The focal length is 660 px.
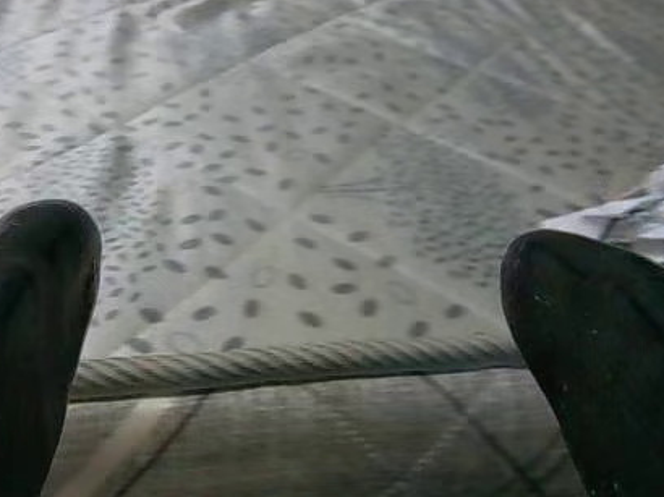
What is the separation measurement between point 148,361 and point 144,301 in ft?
0.08

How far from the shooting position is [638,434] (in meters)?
0.08

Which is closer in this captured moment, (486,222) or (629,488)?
(629,488)

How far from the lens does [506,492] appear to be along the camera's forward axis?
23.0cm

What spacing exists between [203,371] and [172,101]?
0.16m

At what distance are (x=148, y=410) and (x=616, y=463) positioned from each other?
0.456 ft

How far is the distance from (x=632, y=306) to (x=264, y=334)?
0.15 metres

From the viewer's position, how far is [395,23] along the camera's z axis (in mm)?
435

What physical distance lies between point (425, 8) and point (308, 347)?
12.96 inches

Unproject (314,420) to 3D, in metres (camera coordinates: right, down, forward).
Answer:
(-0.006, 0.052, 0.203)

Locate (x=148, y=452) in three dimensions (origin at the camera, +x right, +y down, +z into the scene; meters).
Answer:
(-0.053, 0.059, 0.188)

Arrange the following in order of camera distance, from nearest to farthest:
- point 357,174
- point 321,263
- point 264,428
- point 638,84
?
point 264,428 < point 321,263 < point 357,174 < point 638,84

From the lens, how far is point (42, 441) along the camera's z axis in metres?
0.08

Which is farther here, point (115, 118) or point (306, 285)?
point (115, 118)

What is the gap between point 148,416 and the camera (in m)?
0.19

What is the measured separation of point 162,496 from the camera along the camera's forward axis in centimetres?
19.2

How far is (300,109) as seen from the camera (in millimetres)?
324

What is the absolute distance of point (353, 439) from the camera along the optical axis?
20.7 cm

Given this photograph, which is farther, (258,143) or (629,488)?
(258,143)

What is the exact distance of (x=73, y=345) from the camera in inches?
3.58

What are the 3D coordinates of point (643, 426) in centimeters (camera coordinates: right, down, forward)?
(3.3, 1.9, 7.5)

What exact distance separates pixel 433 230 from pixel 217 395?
0.380ft

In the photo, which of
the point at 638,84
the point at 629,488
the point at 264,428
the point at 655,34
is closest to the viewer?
the point at 629,488
